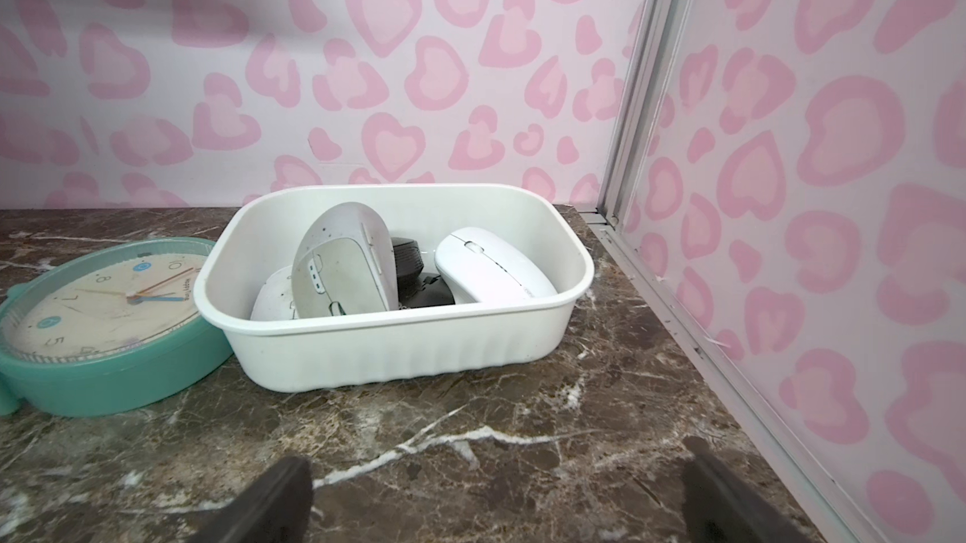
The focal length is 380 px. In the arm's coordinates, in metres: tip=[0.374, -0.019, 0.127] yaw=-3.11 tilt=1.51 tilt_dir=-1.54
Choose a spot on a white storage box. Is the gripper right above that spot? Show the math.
White storage box: pixel (355, 349)
Spot straight below the gripper: below the image
Error right in the image ~ -0.074 m
Error up in the image ~ 0.107 m
Image right, in the arm's axes = (cos(yaw), sin(yaw)) = (cos(-3.11), sin(-3.11)) = (-1.000, -0.032)
Image up, in the arm's axes = (-sin(yaw), cos(yaw)) = (0.032, -1.000)
Move = error right * image right + error up * image up = -0.074 * (-1.000, -0.032) + 0.107 * (0.032, -1.000) = (0.077, -0.105) m
Target = tip + move = (0.374, -0.019) + (0.077, -0.105) = (0.451, -0.124) m
Length of the move = sqrt(0.077**2 + (-0.105)**2) = 0.130 m
Lined up (within 0.02 m)? 0.130 >= 0.02, so no
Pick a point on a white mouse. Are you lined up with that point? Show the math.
White mouse: pixel (485, 268)
Spot straight below the gripper: below the image
Error right in the image ~ -0.001 m
Error up in the image ~ 0.178 m
Image right, in the arm's axes = (cos(yaw), sin(yaw)) = (cos(-3.11), sin(-3.11)) = (-1.000, -0.032)
Image up, in the arm's axes = (-sin(yaw), cos(yaw)) = (0.032, -1.000)
Move = error right * image right + error up * image up = -0.001 * (-1.000, -0.032) + 0.178 * (0.032, -1.000) = (0.007, -0.178) m
Target = tip + move = (0.374, -0.019) + (0.007, -0.178) = (0.381, -0.197) m
Length of the move = sqrt(0.007**2 + (-0.178)**2) = 0.178 m
Lined up (within 0.02 m)? 0.178 >= 0.02, so no
